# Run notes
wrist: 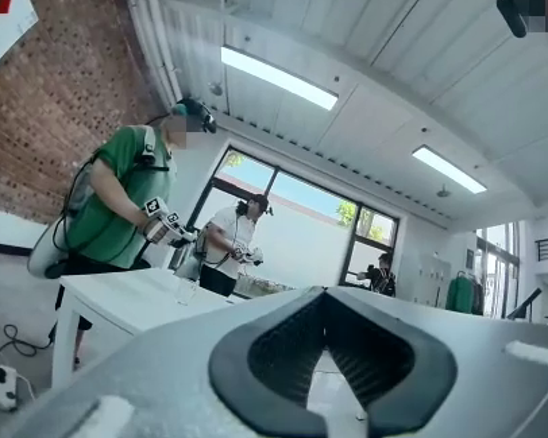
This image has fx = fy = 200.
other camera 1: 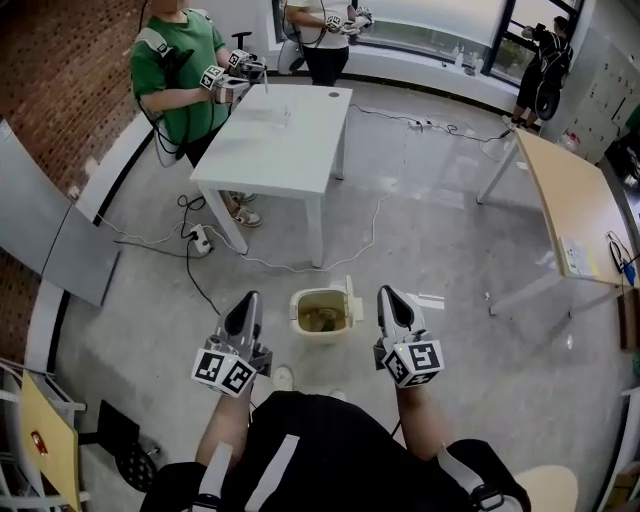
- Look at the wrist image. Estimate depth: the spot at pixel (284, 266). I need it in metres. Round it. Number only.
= 3.2
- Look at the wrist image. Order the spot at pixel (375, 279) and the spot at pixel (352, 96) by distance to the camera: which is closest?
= spot at pixel (352, 96)
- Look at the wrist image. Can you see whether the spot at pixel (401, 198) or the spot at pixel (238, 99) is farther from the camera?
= spot at pixel (401, 198)
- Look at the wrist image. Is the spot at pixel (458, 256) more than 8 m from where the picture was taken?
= no
